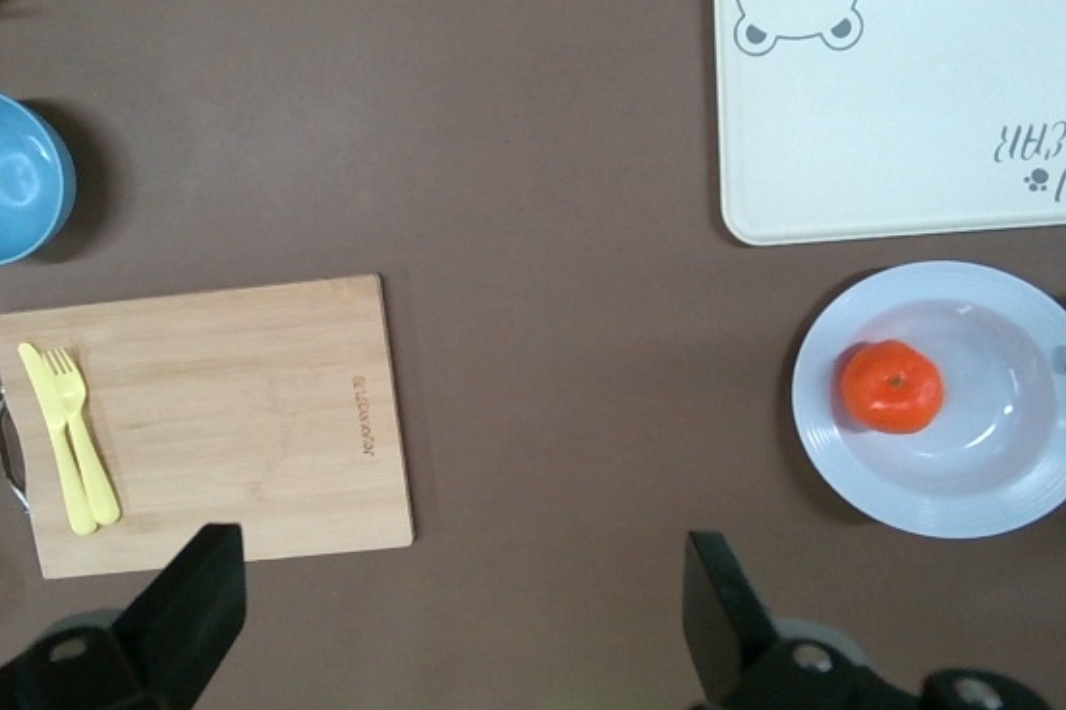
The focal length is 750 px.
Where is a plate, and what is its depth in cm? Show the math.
Pixel: (1010, 446)
Opposite edges: (949, 263), (949, 537)
Size in pixels = 537 - 263 = 274 px
True size: about 23.6 cm
Depth = focal length * true size / size in pixels = 750 * 23.6 / 274 = 64.6 cm
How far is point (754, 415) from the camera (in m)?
0.650
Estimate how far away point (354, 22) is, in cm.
60.2
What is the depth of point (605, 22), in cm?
60.3
